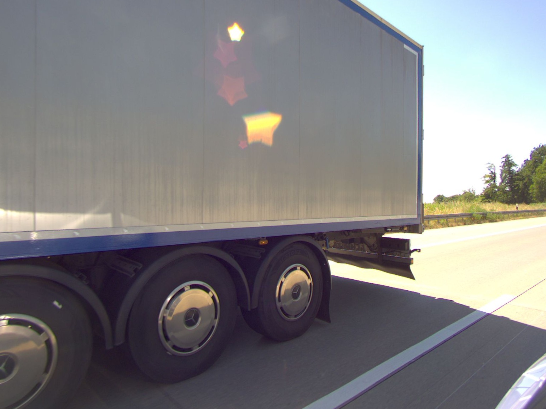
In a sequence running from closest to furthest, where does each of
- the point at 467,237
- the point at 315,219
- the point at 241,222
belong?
1. the point at 241,222
2. the point at 315,219
3. the point at 467,237

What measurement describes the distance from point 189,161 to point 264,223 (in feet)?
2.90

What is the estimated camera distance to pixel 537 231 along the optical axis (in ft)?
58.6

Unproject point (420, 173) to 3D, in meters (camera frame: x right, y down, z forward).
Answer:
(2.38, -0.48, 5.82)

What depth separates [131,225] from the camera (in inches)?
92.3

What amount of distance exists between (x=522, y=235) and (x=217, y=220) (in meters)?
16.8

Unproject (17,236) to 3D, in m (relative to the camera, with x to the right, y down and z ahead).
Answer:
(-1.46, 0.17, 1.92)

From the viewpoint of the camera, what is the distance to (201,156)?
306 centimetres

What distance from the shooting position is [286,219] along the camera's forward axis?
3425 millimetres

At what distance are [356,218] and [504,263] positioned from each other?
6152 millimetres

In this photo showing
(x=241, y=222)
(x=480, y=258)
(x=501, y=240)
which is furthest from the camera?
(x=501, y=240)

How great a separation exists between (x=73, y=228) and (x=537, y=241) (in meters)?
15.9

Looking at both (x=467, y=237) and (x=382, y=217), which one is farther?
(x=467, y=237)

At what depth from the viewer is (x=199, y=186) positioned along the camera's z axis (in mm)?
3113

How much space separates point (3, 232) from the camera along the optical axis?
1.88 metres

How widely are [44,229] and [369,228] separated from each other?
4395 millimetres

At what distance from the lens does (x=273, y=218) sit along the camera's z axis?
341 centimetres

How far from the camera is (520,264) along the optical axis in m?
8.57

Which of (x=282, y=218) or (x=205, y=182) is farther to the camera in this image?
(x=282, y=218)

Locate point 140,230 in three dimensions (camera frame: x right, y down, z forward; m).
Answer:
(-0.93, 0.18, 2.42)

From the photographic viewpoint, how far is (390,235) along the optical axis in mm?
6085

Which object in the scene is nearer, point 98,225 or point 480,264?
point 98,225

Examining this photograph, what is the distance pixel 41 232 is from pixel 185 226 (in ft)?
3.19
